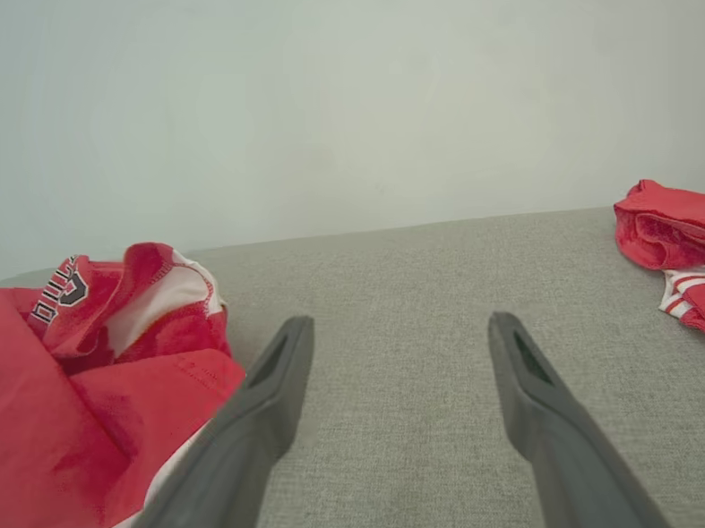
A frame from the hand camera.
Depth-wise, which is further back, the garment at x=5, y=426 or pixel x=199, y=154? pixel x=199, y=154
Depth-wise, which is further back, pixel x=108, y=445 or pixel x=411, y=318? pixel x=411, y=318
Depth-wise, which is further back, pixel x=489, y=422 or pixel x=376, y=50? pixel x=376, y=50
